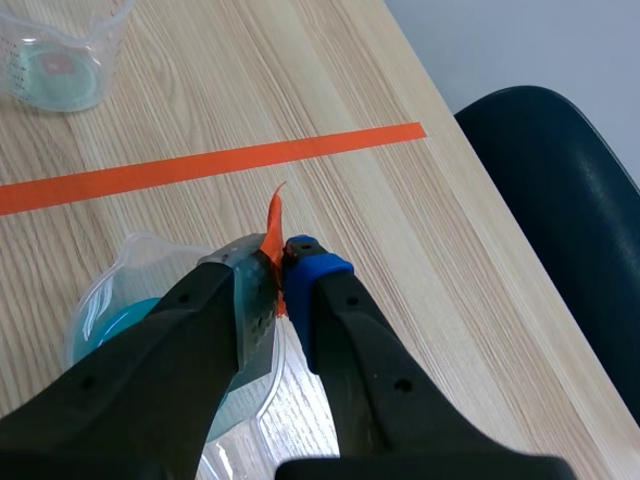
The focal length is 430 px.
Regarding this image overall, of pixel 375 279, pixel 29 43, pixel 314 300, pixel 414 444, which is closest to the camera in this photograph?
pixel 414 444

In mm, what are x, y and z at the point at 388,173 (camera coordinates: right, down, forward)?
(66, -65, 412)

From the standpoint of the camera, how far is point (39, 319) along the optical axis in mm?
240

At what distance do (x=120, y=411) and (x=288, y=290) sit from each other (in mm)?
62

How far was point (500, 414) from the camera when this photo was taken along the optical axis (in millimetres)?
357

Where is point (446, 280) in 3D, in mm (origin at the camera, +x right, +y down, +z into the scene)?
(116, 37, 390)

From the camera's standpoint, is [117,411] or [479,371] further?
[479,371]

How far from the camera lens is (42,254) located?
25.4 centimetres

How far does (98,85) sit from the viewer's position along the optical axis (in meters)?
0.283

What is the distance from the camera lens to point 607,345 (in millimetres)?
457

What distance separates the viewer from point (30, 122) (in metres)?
0.282

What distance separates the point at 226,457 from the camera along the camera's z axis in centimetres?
25.1

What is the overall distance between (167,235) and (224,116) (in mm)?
119

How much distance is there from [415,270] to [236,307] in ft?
0.959

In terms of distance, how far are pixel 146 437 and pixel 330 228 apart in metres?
0.293

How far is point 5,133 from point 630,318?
1.915ft

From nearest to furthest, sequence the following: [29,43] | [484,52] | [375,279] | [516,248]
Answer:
1. [29,43]
2. [375,279]
3. [516,248]
4. [484,52]

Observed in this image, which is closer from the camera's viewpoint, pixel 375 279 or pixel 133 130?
pixel 133 130

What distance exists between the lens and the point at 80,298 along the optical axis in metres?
0.254

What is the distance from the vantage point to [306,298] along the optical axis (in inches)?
4.14

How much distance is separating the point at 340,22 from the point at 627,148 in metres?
0.964

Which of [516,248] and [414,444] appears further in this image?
[516,248]

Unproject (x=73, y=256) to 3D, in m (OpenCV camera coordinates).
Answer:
(-0.152, 0.010, 0.261)
